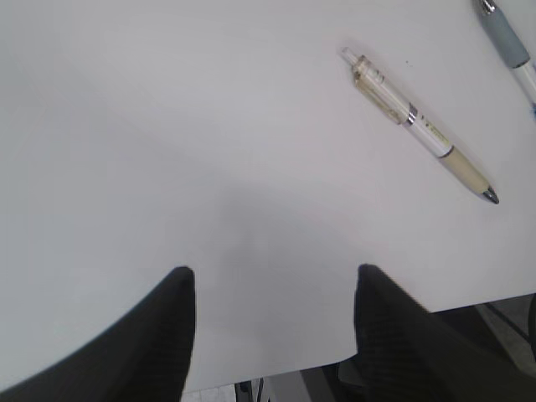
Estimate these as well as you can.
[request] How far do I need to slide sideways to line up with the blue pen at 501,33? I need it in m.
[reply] 0.146 meters to the right
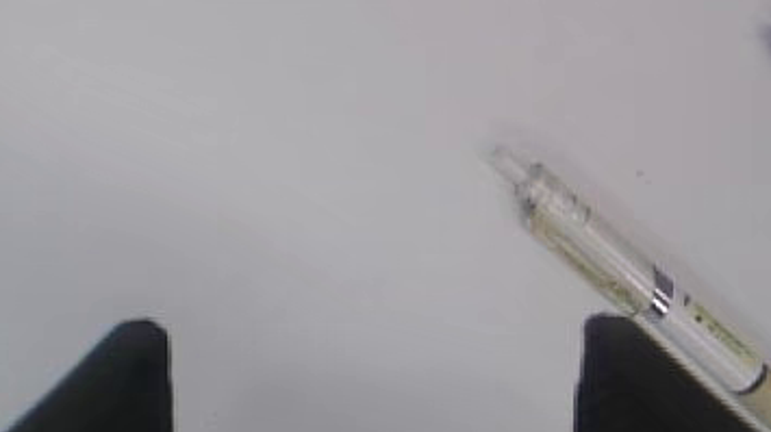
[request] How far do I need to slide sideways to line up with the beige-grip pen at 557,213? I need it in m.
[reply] 0.051 meters to the right
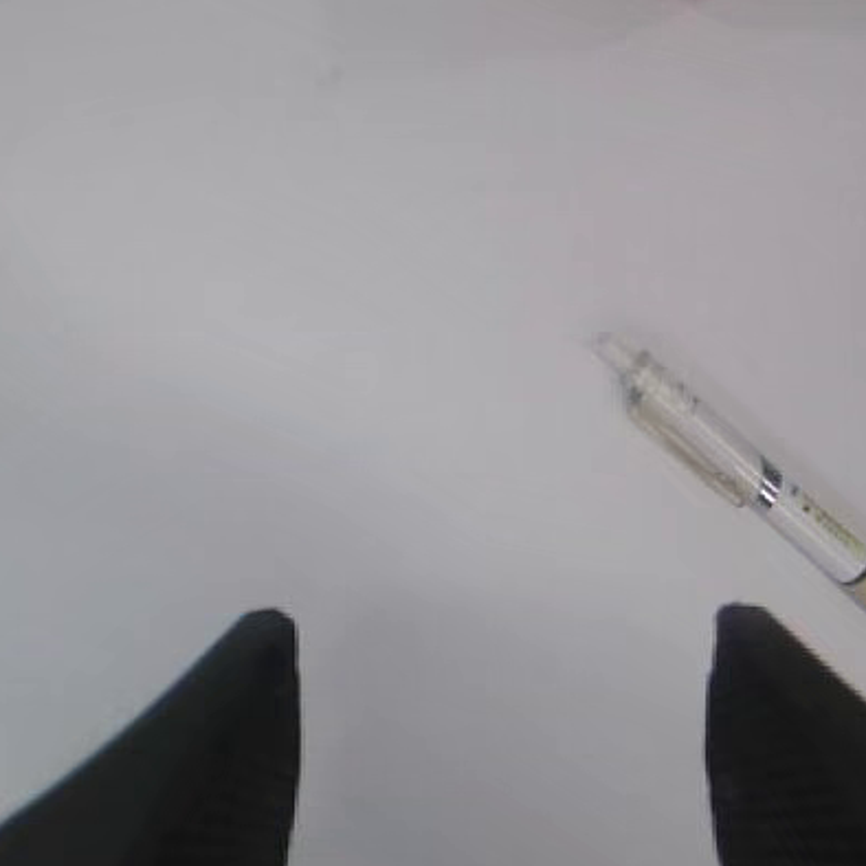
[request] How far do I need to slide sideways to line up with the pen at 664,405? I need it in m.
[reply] 0.043 meters to the right
